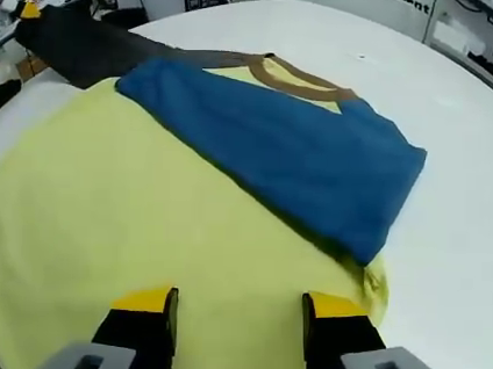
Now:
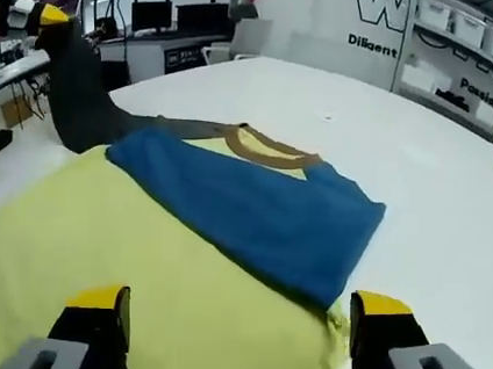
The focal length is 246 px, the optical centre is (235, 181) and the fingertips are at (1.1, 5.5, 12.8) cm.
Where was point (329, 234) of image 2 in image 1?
[367, 177]
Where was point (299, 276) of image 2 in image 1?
[334, 224]
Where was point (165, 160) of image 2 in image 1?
[182, 90]
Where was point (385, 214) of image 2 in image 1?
[425, 161]
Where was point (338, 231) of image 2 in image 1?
[377, 175]
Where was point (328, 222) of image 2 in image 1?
[365, 163]
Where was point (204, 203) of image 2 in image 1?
[224, 133]
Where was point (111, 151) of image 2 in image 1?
[120, 83]
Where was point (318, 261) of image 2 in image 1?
[354, 208]
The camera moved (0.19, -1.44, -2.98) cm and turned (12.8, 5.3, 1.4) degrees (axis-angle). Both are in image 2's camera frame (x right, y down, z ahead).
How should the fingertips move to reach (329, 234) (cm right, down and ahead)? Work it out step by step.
In image 1: (367, 177)
Lens distortion: too large to triangulate
Depth by eye ≈ 20.2 cm
Right of the camera ≈ 8.2 cm
Down from the camera ≈ 4.6 cm
Offset = (right, down, depth) - fingertips = (8.2, 4.6, 20.2) - (1.1, 5.5, 12.8) = (7.1, -0.9, 7.4) cm
Between the fingers? no
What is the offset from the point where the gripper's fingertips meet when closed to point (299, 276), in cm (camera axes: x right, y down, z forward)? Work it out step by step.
In image 1: (334, 224)
Lens distortion: small
Without the rotation = (334, 224) rotated by (-12.8, -5.3, -1.4) degrees = (316, 279)
Disparity in x = 316 - 299 = 17 px
Pixels from centre = 316 - 235 = 81 px
Depth = (focal length · move right - pixels from centre · move ahead) / disparity = (246 · 0.19 - 81 · (-2.98)) / 17 = (46.74 - (-241.38)) / 17 = 288.12 / 17 = 16.9 cm
Right of the camera ≈ 4.7 cm
Down from the camera ≈ 7.1 cm
Offset = (right, down, depth) - fingertips = (4.7, 7.1, 16.9) - (1.1, 5.5, 12.8) = (3.6, 1.6, 4.1) cm
Between the fingers? no
